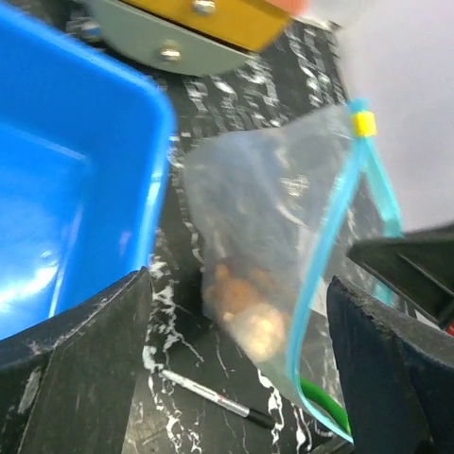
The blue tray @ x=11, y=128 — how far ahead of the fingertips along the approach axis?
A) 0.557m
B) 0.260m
B
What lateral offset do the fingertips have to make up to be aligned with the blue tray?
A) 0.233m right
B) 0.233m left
B
